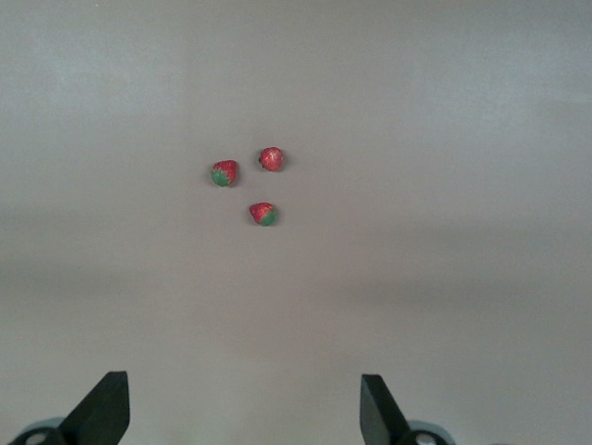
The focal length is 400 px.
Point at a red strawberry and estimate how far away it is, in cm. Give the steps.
Location: (225, 170)
Endpoints: (224, 160), (224, 186)
Size in pixels = 186 − 160 = 26 px
Real size ≈ 3.3 cm
Distance = focal length × real size ÷ size in pixels = 400 × 3.3 ÷ 26 = 50.8 cm
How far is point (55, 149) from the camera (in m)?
0.538
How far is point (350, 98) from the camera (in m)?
0.518
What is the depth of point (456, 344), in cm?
61.2
